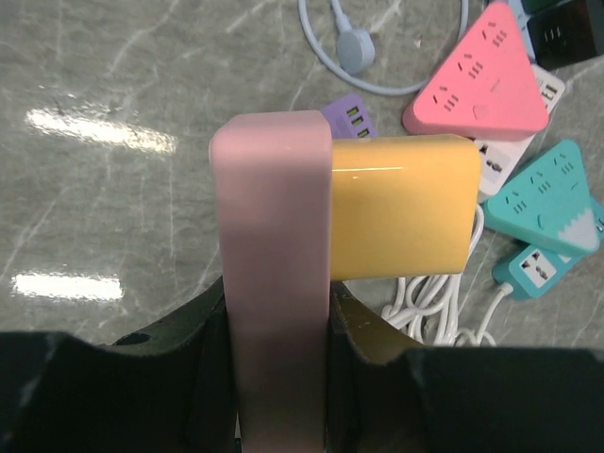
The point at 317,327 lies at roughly 9.3 cm from the camera.
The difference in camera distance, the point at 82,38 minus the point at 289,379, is 17.6 cm.
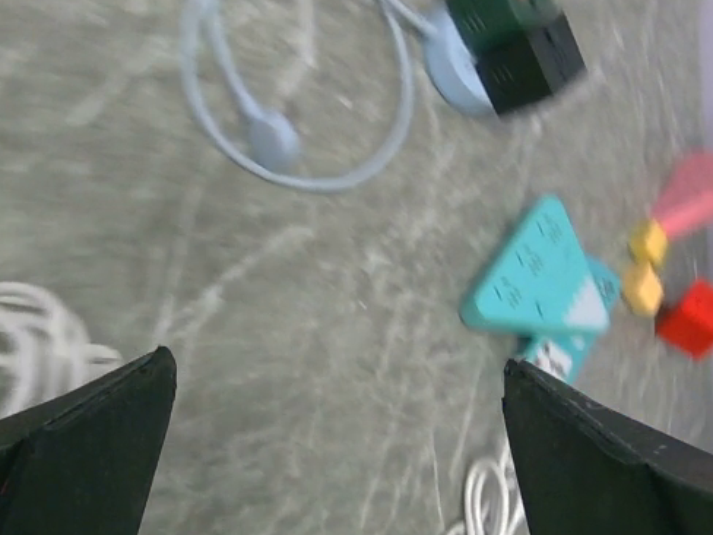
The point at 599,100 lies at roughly 65.7 cm from the camera.
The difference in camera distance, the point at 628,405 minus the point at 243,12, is 24.3 cm.
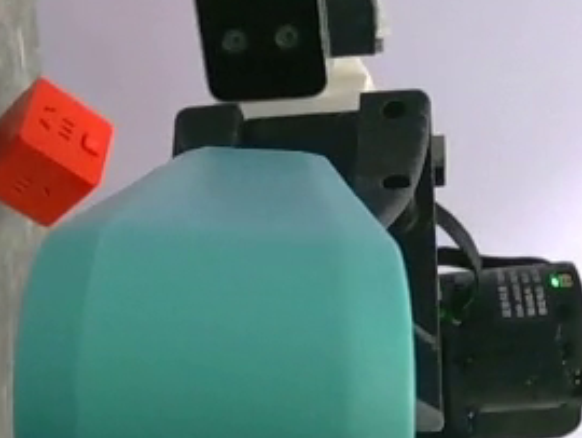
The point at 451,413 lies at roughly 31.8 cm from the camera.
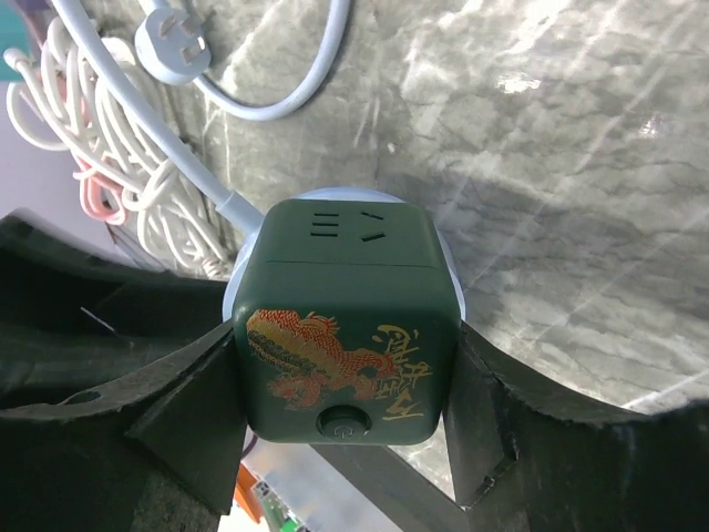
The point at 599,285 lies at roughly 15.2 cm from the camera.
